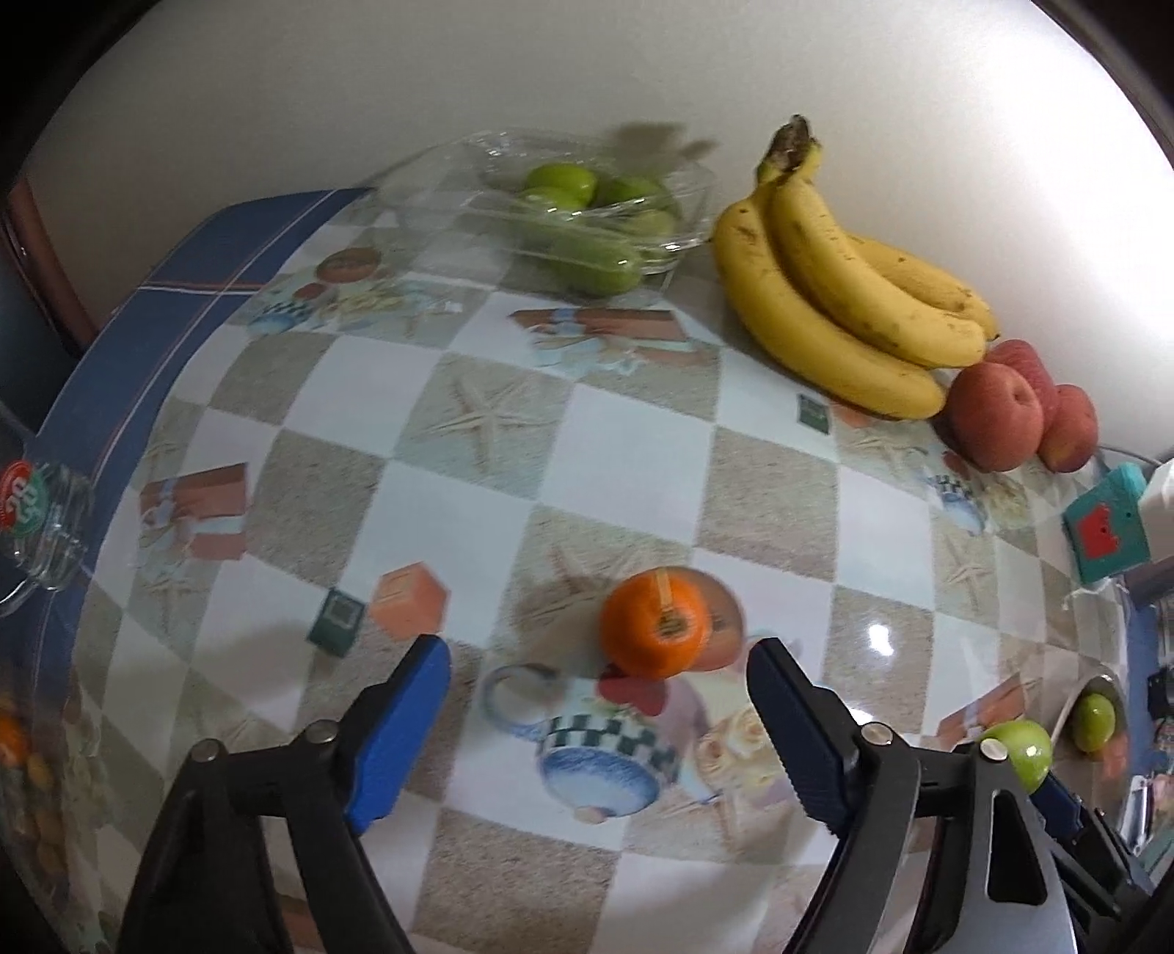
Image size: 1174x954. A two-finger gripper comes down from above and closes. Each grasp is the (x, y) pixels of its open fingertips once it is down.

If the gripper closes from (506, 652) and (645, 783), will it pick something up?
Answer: No

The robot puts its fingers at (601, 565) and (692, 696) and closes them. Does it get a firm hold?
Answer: Yes

